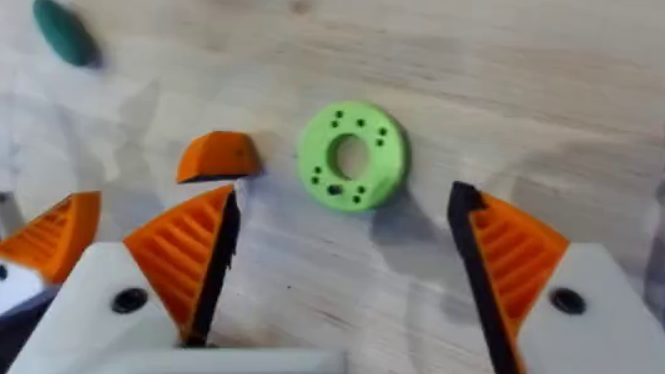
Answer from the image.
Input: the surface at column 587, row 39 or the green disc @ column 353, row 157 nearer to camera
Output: I'd say the surface at column 587, row 39.
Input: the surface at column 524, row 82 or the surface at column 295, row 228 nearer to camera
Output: I'd say the surface at column 524, row 82.
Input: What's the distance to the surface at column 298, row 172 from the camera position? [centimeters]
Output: I'd say 39.6 cm.
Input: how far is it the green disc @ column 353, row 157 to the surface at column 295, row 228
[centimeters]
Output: 8.3 cm
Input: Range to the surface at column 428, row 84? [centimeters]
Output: 35.2 cm from the camera.
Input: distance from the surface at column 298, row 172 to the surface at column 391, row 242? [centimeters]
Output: Estimated: 9.9 cm.
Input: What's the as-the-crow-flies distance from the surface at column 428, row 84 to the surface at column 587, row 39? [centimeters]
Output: The distance is about 11.2 cm.
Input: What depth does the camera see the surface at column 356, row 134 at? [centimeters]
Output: The camera is 35.6 cm from the surface at column 356, row 134.
